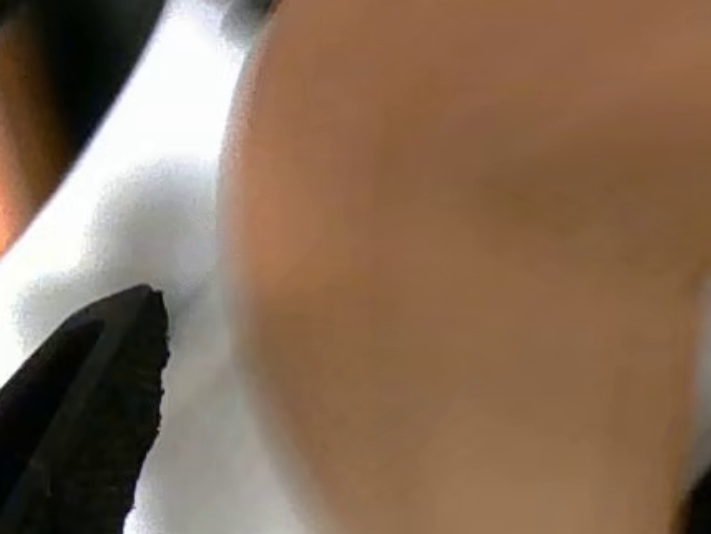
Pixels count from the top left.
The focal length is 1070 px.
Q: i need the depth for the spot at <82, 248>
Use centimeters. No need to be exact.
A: Maybe 12 centimeters.
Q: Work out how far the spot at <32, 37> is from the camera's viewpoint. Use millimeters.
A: Around 121 millimeters.
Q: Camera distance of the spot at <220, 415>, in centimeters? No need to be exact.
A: About 14 centimeters.
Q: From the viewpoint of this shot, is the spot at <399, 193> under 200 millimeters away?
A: yep
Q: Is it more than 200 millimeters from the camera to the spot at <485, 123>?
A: nope
